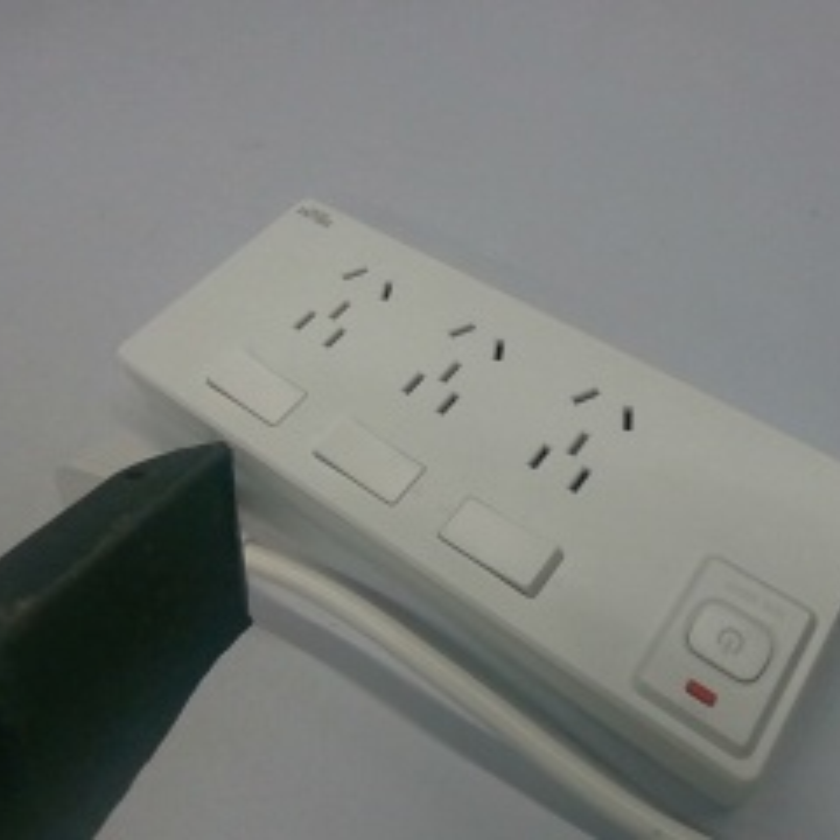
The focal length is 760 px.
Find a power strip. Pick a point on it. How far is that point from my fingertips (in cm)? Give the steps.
Where the fingertips would meet: at (597, 463), depth ~ 11.2 cm
Power strip: at (624, 540), depth ~ 18.8 cm
Ahead = object depth - fingertip depth = 18.8 - 11.2 = 7.6 cm
Right of the fingertips ~ 1.3 cm
Down from the fingertips ~ 2.4 cm
Straight-line distance = sqrt(ahead**2 + right**2 + down**2) = sqrt(7.6**2 + 1.3**2 + 2.4**2) = 8.1 cm
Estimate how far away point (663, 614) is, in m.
0.18
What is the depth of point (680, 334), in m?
0.26
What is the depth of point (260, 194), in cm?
30.5
